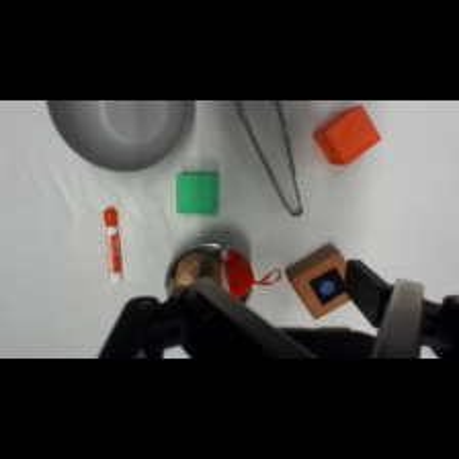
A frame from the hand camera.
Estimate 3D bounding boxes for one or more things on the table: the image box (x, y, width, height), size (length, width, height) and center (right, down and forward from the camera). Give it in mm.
- orange block: [314, 107, 67, 59], [65, 59, 51], [161, -131, 354] mm
- brown wooden block: [285, 246, 65, 74], [90, 89, 43], [152, 85, 412] mm

